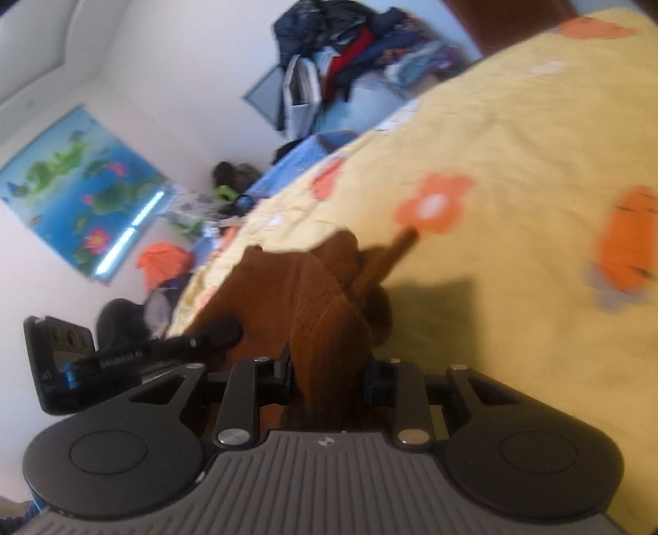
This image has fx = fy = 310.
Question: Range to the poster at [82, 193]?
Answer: 1.88 m

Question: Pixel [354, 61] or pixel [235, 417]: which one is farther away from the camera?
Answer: pixel [354, 61]

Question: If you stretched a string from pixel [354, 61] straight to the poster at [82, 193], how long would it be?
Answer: 2.31 m

